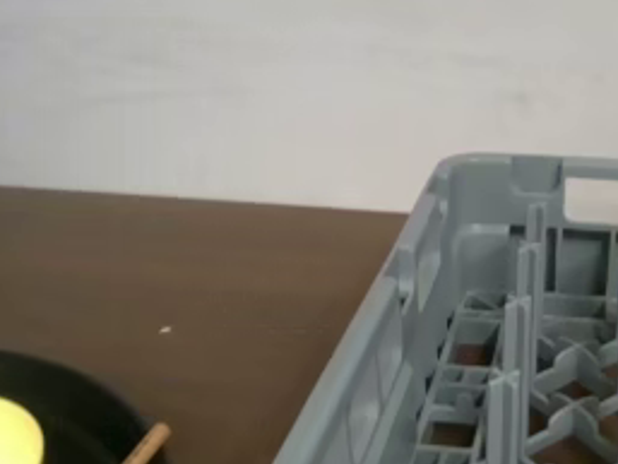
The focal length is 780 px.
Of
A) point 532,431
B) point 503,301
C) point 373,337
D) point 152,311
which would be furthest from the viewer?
point 152,311

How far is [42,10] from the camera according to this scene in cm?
69.4

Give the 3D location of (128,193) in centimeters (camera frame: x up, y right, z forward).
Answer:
(3.1, -15.2, 73.7)

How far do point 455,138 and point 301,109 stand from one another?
0.126 m

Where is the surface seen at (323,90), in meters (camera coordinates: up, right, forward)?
(0.111, 0.015, 0.640)

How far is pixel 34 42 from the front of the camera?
70.8 centimetres

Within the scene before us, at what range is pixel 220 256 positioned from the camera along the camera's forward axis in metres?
0.607

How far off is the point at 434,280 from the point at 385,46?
268 mm

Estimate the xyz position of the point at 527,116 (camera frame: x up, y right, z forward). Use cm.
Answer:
(8.9, 16.8, 59.0)

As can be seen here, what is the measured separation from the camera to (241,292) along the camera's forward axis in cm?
55.0

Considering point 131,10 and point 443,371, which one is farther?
point 131,10

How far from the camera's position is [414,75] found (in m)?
0.610

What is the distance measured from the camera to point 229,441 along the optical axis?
15.74 inches

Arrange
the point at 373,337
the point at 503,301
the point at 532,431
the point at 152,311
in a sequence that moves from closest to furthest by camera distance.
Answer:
the point at 373,337 → the point at 532,431 → the point at 503,301 → the point at 152,311

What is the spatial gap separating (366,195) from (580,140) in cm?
18.2

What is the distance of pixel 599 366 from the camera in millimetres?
392

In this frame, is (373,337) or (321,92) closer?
(373,337)

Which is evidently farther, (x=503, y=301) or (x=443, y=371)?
(x=503, y=301)

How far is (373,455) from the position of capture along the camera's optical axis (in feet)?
0.935

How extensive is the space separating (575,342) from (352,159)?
0.295 meters

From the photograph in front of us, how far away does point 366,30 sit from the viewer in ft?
2.001

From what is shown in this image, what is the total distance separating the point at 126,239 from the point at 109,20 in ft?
0.573

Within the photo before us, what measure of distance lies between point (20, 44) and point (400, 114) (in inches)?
12.54
